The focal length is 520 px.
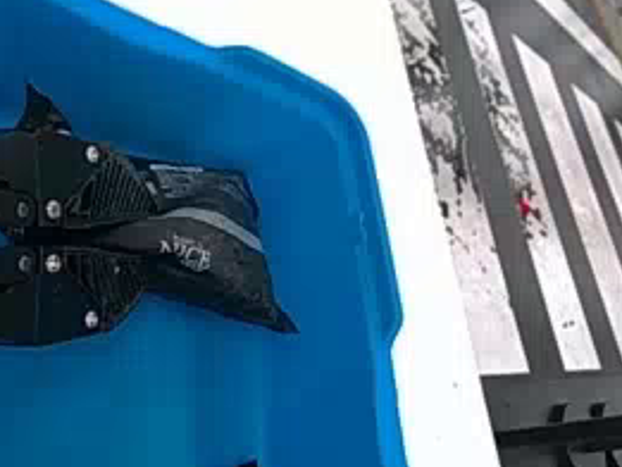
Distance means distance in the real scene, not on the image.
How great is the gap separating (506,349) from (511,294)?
0.28m

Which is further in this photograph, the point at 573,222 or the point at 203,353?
the point at 573,222

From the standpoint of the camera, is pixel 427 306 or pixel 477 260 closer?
pixel 427 306

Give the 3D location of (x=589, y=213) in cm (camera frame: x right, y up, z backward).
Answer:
(172.2, 12.5, -315.9)

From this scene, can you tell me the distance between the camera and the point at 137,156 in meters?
0.25

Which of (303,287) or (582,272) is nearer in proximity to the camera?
(303,287)

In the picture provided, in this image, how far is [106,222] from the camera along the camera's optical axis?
16.8 centimetres

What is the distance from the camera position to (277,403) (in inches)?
9.36

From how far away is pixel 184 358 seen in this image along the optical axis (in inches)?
9.19

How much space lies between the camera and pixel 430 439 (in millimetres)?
323

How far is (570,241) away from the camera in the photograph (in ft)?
9.09

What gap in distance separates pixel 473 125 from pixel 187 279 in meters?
2.45

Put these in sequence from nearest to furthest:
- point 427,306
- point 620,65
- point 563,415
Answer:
point 427,306 < point 563,415 < point 620,65

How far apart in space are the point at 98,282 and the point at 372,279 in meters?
0.12

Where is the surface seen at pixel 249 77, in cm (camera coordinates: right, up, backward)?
(-2.8, 7.0, -23.1)

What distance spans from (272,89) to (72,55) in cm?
8.4

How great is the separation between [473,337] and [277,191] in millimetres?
1677

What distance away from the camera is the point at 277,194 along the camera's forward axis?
26.5 centimetres

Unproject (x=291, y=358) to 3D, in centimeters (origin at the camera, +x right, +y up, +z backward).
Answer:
(-0.9, -5.8, -23.9)

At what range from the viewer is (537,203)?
2.64 meters

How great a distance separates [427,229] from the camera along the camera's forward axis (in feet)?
1.35

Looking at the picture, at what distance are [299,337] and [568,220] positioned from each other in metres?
2.99

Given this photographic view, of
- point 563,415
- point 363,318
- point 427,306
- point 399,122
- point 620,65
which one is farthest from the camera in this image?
point 620,65
